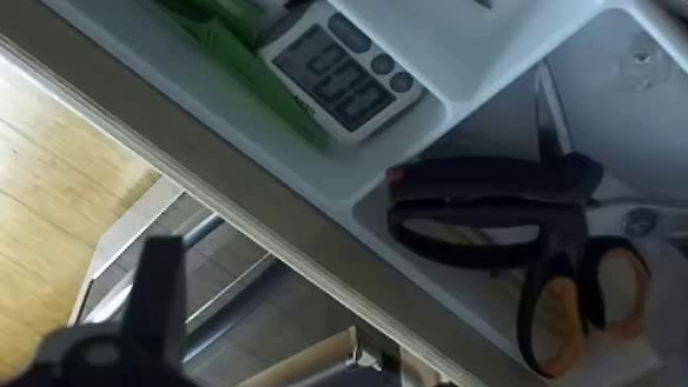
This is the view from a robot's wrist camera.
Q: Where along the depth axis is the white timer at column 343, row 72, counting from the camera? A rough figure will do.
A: Approx. 466 millimetres
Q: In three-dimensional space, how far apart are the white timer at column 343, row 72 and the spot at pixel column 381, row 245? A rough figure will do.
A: Approx. 103 millimetres
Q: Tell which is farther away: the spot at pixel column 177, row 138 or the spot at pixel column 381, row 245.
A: The spot at pixel column 381, row 245
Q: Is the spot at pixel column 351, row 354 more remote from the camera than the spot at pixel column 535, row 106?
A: Yes
